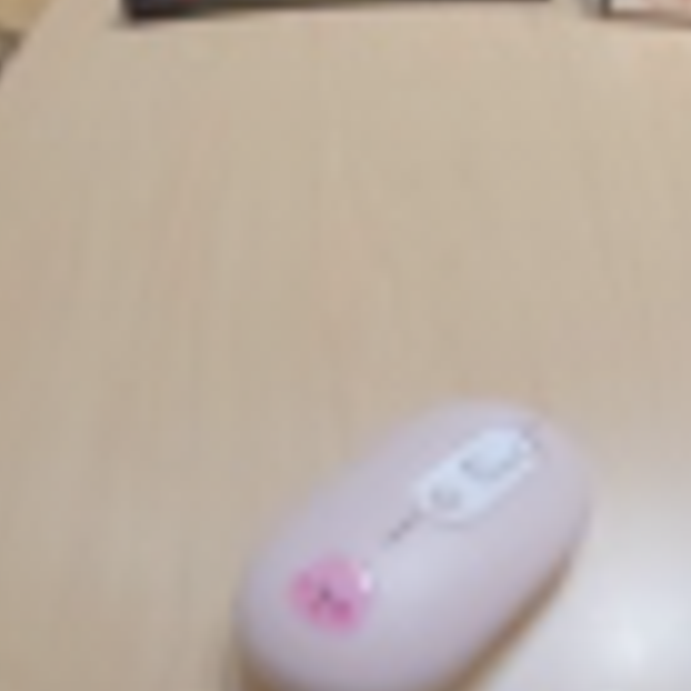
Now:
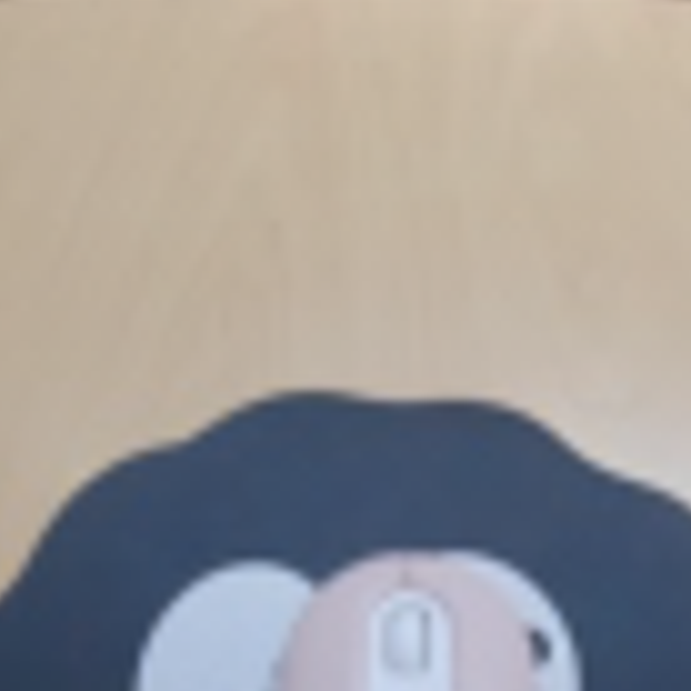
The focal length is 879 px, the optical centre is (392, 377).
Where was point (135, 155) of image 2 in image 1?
[610, 174]
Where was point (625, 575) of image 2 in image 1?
out of view
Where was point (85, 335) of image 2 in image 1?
[672, 339]
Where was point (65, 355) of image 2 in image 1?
[662, 359]
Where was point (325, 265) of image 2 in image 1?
out of view
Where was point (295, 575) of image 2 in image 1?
out of view
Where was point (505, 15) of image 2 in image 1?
out of view
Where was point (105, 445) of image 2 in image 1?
out of view
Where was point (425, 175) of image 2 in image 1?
out of view
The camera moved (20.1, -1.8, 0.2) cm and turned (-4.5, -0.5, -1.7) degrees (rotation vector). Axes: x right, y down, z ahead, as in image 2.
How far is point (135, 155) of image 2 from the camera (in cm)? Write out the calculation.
In image 1: (610, 174)
Lens distortion: too large to triangulate
Depth by eye ≈ 34.0 cm
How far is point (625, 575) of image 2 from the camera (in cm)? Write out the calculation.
In image 1: out of view, so can't triangulate
Depth by eye ≈ 22.4 cm
